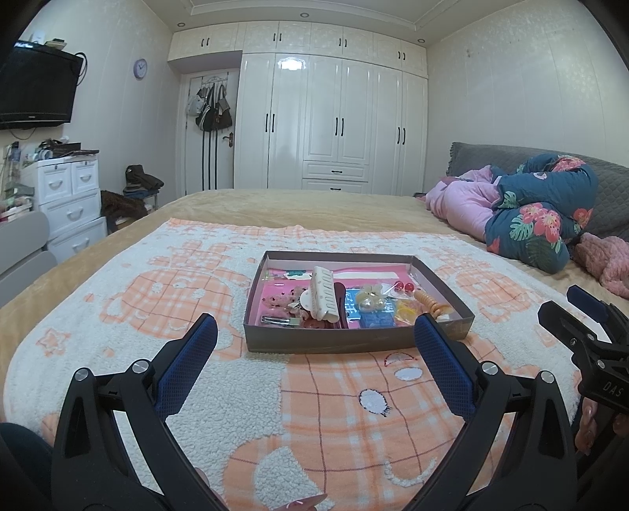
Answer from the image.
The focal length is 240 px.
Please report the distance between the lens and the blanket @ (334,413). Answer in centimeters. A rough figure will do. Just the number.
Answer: 18
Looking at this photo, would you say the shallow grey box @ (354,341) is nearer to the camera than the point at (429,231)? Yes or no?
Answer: yes
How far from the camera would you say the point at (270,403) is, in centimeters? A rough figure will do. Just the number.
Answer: 19
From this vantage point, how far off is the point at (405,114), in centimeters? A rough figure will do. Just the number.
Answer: 256
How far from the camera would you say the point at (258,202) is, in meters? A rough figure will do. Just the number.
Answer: 1.19
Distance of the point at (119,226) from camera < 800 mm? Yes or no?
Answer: no
